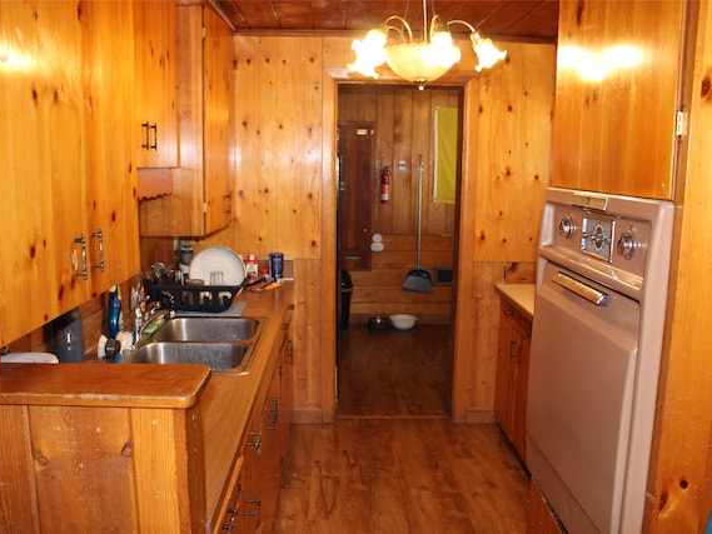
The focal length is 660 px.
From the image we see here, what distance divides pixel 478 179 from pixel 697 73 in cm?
256

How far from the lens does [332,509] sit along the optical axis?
10.3ft

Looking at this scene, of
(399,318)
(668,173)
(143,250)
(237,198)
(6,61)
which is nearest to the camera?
(6,61)

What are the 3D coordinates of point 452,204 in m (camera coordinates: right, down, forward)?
(1.01, -0.66, 6.93)

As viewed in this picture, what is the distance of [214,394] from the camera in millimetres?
2076

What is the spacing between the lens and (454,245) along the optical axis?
415 centimetres

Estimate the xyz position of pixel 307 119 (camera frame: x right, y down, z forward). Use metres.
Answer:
(-0.29, -0.87, 3.90)

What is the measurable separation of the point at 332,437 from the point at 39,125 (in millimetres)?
3031

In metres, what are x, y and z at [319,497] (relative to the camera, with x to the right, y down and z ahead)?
(-0.18, 1.14, 3.26)

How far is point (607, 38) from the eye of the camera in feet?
5.87

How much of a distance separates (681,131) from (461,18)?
2298 mm

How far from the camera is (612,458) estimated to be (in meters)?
1.63

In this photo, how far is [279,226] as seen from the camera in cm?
399

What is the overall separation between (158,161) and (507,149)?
2204mm

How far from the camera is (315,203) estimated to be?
3977 mm

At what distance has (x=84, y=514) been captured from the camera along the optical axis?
1206mm

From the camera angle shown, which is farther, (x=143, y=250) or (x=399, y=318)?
(x=399, y=318)

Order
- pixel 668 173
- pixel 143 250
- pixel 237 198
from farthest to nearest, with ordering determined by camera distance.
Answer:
pixel 237 198 > pixel 143 250 > pixel 668 173

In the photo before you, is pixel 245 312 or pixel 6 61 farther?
pixel 245 312

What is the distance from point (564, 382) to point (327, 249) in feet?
7.44

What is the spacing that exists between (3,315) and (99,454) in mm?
296

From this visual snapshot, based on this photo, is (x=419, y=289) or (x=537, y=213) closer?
(x=537, y=213)

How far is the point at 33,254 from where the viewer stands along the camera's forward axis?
1.24 meters
